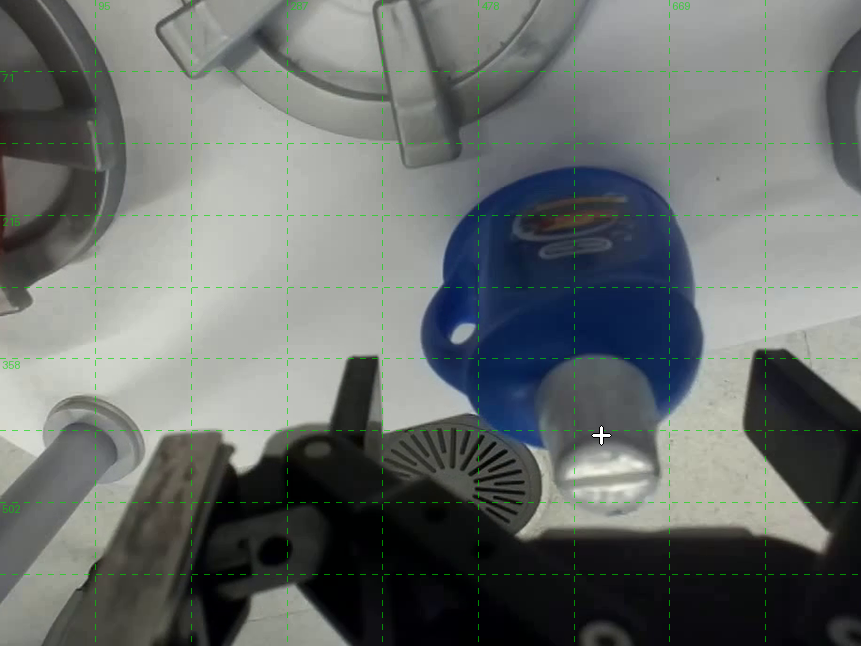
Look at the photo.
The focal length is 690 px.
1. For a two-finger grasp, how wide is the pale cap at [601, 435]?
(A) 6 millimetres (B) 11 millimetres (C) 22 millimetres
(C) 22 millimetres
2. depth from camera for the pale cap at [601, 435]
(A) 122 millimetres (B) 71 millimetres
(A) 122 millimetres
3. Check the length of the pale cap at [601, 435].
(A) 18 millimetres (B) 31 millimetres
(B) 31 millimetres
